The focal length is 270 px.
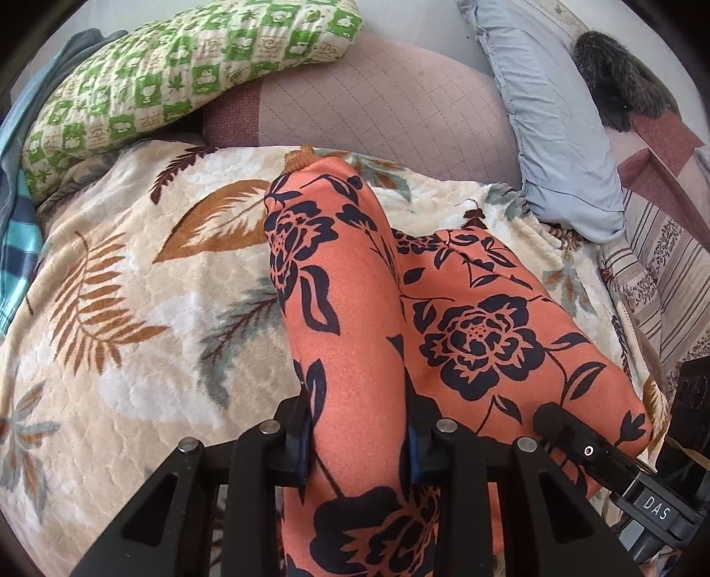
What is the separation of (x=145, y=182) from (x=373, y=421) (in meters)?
0.37

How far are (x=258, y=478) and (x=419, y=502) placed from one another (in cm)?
5.6

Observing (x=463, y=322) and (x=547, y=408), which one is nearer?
(x=547, y=408)

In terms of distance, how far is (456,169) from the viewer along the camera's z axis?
0.40m

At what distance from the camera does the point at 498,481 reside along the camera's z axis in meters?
0.07

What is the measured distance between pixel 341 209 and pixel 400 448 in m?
0.11

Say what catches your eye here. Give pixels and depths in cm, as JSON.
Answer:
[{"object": "blanket", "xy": [133, 333], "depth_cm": 17.2}]

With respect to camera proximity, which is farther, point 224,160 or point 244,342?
point 224,160

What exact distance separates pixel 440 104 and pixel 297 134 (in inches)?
9.09

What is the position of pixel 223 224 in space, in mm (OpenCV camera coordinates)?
(-135, -83, 249)

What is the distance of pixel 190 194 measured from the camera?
0.26 meters

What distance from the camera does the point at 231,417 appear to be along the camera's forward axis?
167 millimetres

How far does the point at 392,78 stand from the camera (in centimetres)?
29.9

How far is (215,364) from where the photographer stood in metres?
0.18

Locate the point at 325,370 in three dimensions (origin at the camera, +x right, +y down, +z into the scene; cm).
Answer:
(-0.9, 2.2, 8.9)

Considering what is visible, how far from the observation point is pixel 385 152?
371 mm

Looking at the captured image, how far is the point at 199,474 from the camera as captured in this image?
2.23 inches

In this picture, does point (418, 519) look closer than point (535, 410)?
Yes
